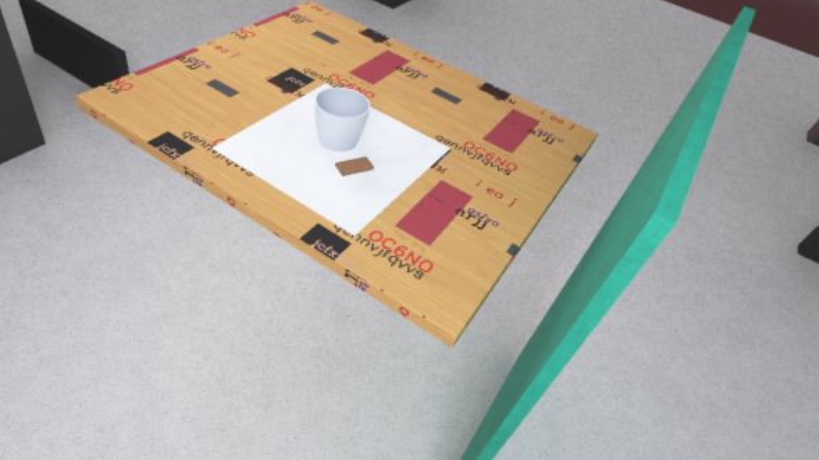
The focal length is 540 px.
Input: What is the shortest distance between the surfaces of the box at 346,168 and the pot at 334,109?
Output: 0.030 m.
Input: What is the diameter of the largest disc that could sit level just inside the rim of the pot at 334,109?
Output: 0.096 m.
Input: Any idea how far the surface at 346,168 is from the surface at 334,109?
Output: 0.147 m.
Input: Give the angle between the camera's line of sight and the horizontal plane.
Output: 44°.
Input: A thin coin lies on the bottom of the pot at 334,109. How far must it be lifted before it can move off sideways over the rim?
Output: 0.076 m.
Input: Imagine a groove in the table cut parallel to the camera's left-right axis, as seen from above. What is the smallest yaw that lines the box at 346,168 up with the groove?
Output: 31°.
